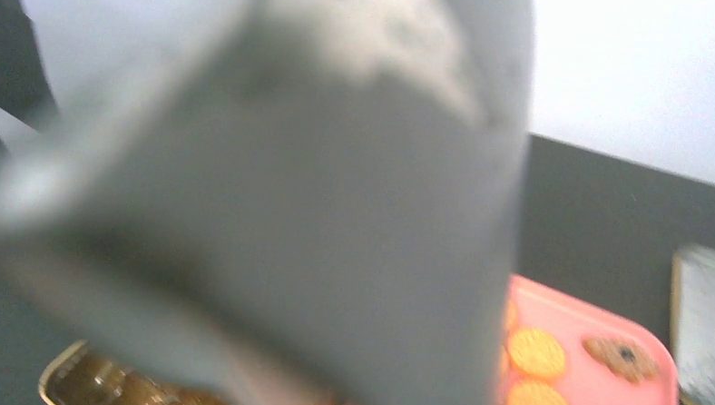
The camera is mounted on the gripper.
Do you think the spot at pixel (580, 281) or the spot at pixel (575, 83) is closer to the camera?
the spot at pixel (580, 281)
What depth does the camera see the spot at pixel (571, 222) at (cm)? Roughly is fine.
approx. 46 centimeters
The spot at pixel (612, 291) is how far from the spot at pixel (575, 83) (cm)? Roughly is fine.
approx. 31 centimeters
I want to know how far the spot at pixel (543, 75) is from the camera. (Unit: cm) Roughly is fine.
approx. 58 centimeters
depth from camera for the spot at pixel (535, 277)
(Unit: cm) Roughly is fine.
approx. 40 centimeters
